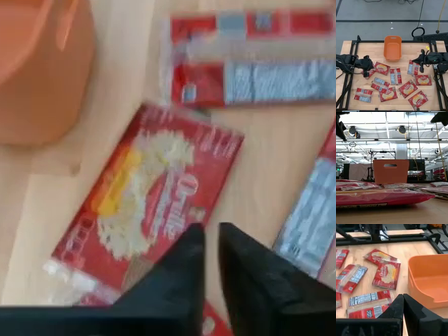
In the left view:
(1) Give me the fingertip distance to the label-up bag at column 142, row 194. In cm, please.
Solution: around 16.7 centimeters
